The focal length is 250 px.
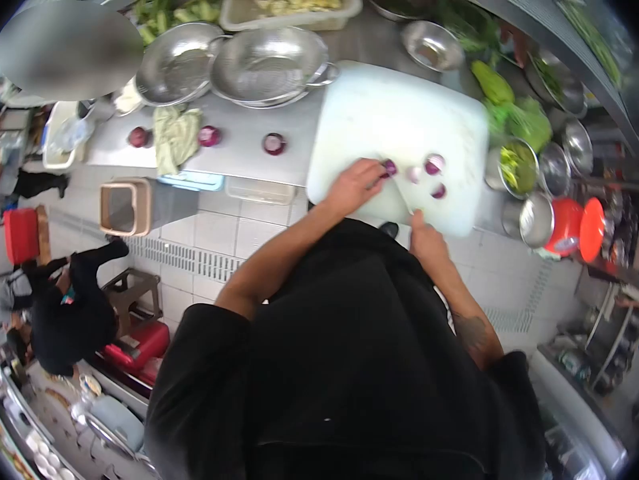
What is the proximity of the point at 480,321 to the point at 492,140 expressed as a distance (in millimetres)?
416

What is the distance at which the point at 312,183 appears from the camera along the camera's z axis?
508mm

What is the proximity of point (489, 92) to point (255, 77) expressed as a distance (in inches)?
21.92

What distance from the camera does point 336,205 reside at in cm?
45.1

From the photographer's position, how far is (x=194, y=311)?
10.39 inches

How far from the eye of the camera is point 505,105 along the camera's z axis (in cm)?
39.1

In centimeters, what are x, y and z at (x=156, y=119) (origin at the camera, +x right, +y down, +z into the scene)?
(-42.6, -32.1, 48.7)

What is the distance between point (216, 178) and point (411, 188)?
2.615 feet

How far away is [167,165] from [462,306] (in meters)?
0.714

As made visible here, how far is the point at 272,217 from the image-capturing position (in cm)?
138.8

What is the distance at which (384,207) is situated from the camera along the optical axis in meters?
0.488

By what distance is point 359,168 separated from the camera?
1.417 ft

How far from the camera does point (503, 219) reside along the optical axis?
509mm

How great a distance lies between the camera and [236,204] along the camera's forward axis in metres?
1.369

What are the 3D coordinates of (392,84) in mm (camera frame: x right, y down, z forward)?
(162, -343, 449)

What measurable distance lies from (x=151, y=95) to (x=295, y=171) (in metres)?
0.429

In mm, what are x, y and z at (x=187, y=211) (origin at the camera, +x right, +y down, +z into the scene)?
(-758, -170, 1270)
